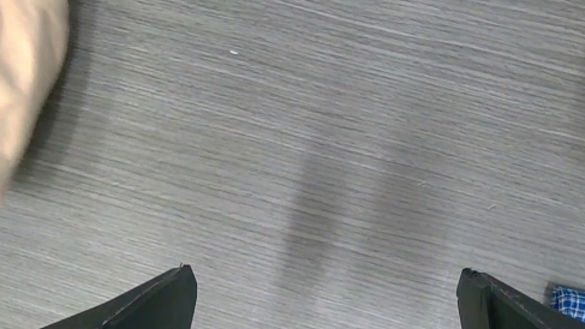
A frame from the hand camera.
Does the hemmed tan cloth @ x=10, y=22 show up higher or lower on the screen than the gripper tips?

Higher.

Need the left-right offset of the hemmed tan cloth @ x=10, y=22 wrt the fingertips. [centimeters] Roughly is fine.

17cm to the left.

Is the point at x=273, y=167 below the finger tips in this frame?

No.

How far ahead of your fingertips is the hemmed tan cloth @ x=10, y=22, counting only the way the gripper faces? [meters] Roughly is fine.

0.16m.

